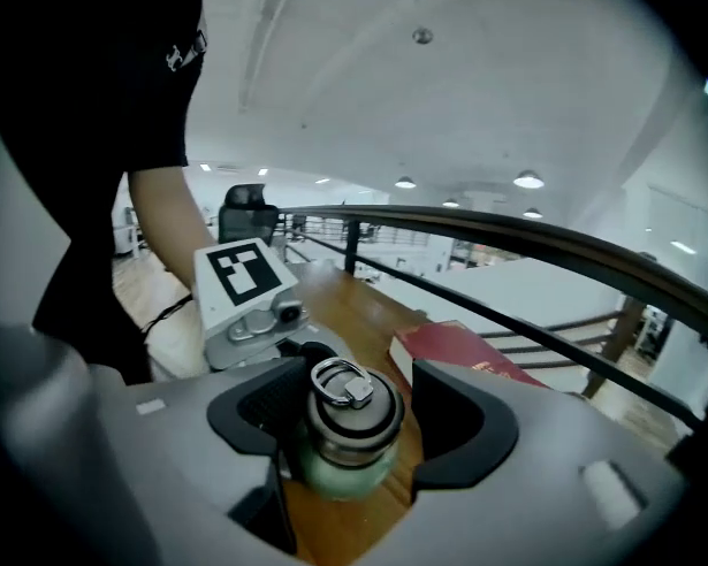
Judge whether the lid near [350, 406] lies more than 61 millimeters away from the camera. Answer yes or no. Yes
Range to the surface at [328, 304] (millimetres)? 451 millimeters
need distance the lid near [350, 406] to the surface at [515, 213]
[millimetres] 6429 millimeters
